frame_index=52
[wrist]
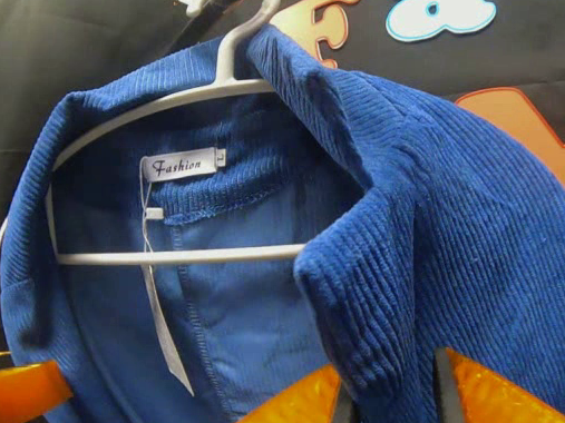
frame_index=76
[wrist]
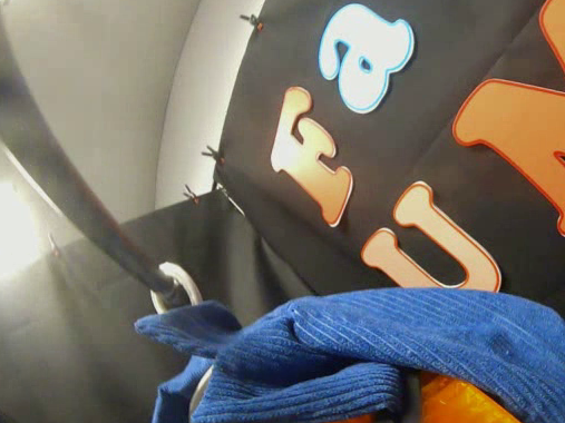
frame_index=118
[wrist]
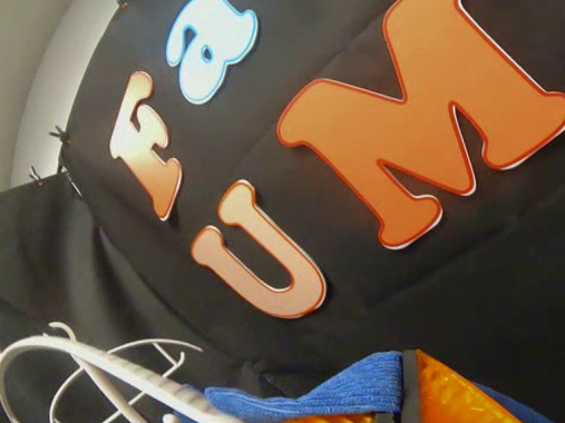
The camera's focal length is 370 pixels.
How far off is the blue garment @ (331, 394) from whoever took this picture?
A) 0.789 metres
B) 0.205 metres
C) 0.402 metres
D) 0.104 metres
D
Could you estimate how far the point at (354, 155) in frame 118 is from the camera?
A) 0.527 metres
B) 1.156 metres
A
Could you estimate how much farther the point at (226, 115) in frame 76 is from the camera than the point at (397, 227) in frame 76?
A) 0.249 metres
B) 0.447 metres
B
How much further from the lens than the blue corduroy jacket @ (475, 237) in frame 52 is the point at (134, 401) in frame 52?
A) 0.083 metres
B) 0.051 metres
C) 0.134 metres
A
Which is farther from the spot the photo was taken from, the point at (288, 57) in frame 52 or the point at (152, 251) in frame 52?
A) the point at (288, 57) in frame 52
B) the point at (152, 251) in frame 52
B
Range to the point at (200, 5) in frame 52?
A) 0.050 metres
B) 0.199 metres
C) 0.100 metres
B
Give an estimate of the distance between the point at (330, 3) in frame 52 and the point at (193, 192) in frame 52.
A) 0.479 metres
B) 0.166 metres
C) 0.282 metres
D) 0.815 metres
D
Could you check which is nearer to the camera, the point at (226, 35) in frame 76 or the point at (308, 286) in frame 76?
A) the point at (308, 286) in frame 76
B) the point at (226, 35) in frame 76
A
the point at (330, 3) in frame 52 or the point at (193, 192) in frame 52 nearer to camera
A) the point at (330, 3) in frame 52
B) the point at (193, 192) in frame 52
B
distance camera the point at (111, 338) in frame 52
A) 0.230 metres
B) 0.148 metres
A
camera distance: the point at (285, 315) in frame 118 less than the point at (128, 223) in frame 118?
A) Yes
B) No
A
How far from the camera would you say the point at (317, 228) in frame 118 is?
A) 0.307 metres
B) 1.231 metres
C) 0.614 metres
C
